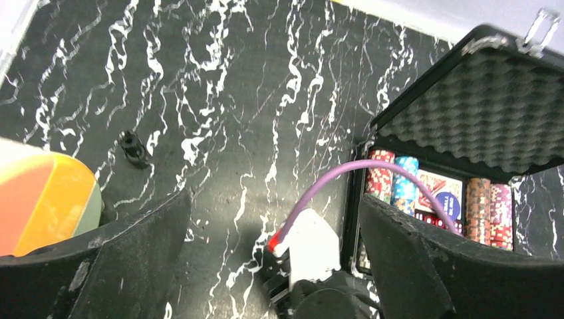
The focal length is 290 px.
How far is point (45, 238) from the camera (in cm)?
23.3
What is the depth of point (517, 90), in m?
0.33
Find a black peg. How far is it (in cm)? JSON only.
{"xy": [133, 147], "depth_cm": 34.4}
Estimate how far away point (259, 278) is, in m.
0.41
